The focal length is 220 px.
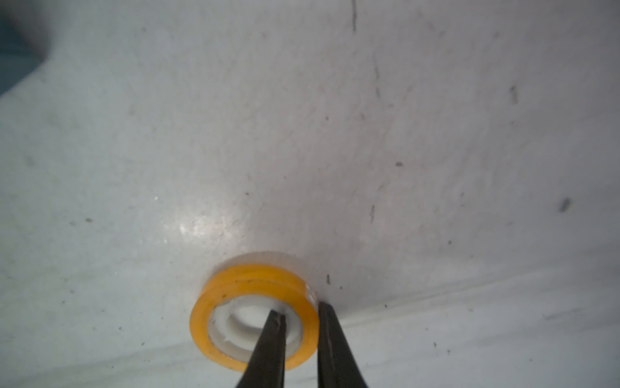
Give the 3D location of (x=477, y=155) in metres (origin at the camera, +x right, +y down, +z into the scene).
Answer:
(0.055, -0.011, 0.067)

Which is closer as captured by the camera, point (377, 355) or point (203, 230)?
point (203, 230)

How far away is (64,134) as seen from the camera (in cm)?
6.4

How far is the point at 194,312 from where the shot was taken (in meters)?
0.09

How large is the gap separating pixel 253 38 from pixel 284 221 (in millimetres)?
51

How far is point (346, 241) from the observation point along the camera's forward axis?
0.263 feet

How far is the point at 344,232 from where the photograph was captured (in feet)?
0.26

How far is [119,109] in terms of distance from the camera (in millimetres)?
61

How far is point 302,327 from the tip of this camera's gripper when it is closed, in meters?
0.02

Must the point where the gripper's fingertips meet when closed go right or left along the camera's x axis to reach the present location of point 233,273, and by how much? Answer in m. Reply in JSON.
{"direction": "left", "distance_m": 0.027}

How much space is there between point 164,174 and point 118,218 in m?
0.03

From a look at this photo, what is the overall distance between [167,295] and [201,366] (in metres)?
0.04

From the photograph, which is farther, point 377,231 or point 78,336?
point 78,336

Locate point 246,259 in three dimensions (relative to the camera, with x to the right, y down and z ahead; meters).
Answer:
(-0.021, 0.023, 0.083)

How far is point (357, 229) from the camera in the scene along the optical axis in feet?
0.26

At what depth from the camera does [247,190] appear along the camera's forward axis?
0.235 ft

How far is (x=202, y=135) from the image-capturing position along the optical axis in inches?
2.53

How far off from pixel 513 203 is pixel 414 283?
0.04m

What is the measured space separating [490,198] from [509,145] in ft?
0.05

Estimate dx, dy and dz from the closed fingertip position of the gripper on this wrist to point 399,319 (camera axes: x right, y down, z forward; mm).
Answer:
(43, 1, 1)

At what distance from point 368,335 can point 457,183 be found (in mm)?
73

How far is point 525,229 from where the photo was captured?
7.8 centimetres

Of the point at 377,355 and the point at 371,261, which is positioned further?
the point at 377,355

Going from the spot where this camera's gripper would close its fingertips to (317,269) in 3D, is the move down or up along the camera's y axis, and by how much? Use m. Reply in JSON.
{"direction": "up", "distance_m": 0.023}

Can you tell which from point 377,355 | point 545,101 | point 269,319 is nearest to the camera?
point 545,101

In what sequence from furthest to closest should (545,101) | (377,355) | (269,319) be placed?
(377,355) > (269,319) > (545,101)

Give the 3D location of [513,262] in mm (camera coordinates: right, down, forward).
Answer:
(81, 24, 83)
